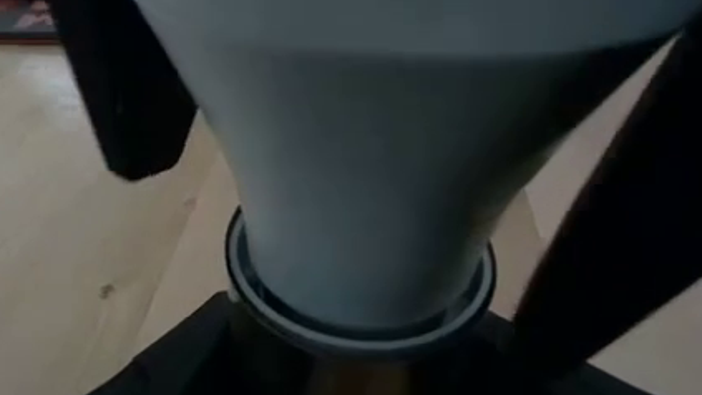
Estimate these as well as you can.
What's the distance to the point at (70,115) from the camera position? 0.238m
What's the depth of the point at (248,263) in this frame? 0.078m
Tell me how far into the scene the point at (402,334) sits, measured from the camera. 0.074m
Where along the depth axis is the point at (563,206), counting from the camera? 0.225m
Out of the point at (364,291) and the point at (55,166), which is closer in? The point at (364,291)
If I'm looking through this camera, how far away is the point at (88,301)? 0.159m
